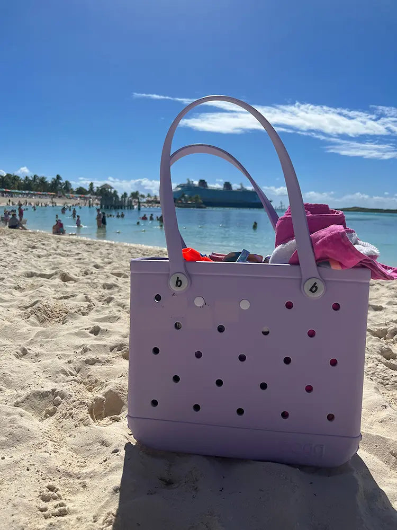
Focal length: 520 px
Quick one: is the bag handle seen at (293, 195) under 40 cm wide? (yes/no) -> yes
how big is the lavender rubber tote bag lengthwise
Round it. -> 57 cm
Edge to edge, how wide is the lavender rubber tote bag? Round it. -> 40 cm
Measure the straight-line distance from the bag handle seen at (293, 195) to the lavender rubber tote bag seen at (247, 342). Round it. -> 24 cm
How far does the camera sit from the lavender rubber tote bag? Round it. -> 82 cm
